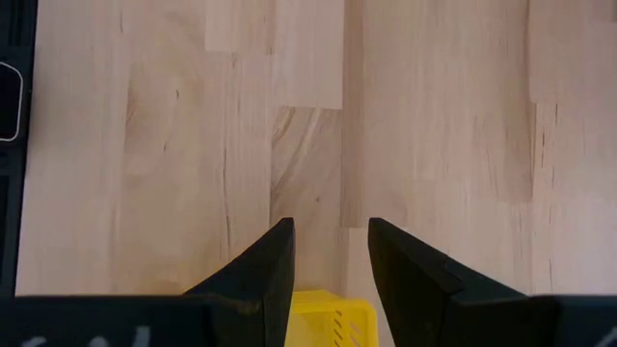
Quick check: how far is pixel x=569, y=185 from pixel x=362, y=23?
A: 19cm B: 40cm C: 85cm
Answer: A: 19cm
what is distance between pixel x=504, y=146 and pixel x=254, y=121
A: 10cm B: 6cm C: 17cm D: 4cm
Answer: C: 17cm
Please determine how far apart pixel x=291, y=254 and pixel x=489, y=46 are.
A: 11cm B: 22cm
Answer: B: 22cm
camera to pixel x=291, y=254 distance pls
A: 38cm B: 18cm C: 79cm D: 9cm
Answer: D: 9cm
